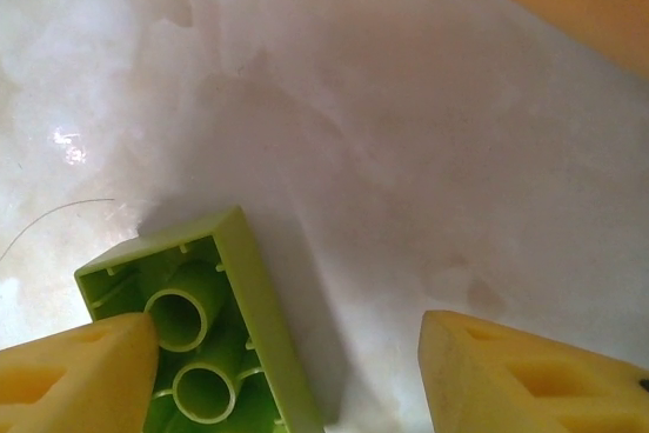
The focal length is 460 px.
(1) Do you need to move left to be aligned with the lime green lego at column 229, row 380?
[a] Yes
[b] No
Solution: [a] Yes
